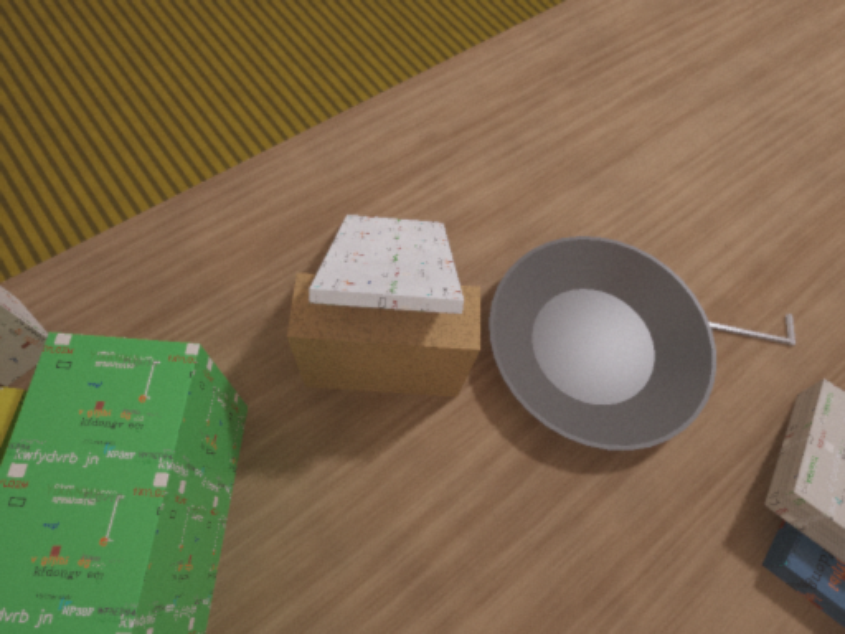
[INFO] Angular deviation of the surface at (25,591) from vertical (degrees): 90
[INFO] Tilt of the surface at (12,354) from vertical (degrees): 0
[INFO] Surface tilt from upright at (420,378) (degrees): 0
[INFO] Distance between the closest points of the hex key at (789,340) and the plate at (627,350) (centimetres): 2.3
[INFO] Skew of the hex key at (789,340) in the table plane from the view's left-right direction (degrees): 11
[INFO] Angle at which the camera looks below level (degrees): 65
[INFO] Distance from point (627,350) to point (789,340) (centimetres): 12.9
